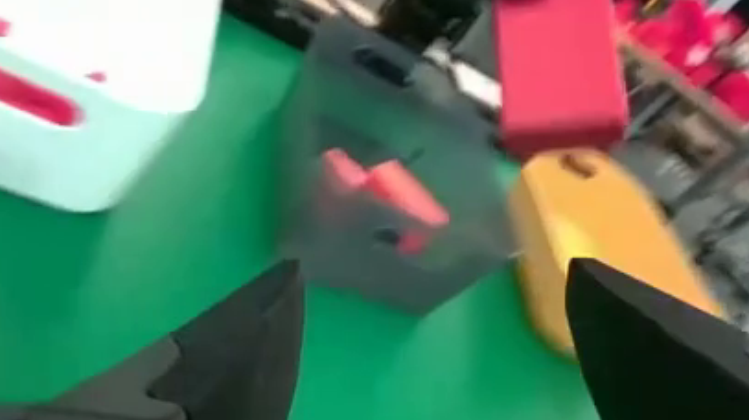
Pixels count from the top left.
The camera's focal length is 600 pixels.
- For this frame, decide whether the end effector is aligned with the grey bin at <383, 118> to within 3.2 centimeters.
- No
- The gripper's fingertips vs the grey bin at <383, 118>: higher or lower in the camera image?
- Lower
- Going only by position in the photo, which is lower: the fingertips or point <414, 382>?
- Point <414, 382>
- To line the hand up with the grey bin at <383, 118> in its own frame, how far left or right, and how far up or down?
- Left by 0.2 inches, then down by 2.6 inches
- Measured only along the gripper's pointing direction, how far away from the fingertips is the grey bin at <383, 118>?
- 14.4 inches
